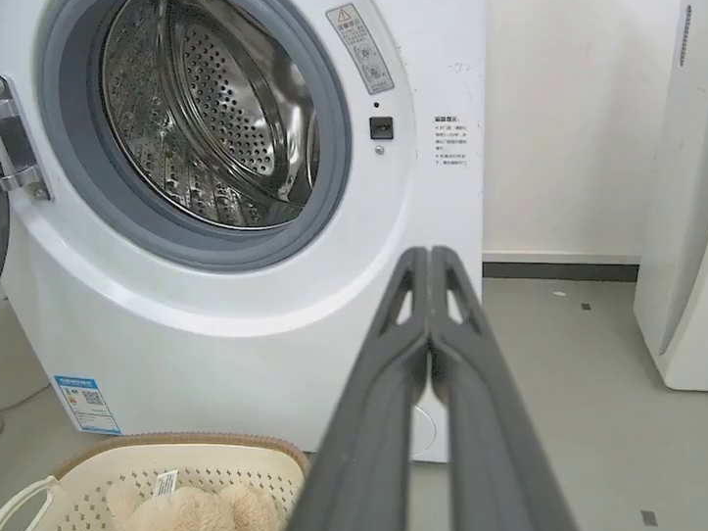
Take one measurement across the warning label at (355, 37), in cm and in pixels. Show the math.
Physical size ≈ 8.0 cm
Edge pixels: (338, 7), (384, 90)
Apparent size = √((384 − 338)² + (90 − 7)²) = 95 px
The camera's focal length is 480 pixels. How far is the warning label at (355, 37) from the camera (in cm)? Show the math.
Distance = focal length × physical size ÷ apparent size = 480 × 8.0 ÷ 95 = 40.4 cm
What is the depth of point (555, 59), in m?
0.864
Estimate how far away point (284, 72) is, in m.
0.799
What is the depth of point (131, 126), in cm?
61.2
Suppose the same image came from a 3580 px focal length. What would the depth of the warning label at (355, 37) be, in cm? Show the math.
Distance = focal length × physical size ÷ apparent size = 3580 × 8.0 ÷ 95 = 301.5 cm
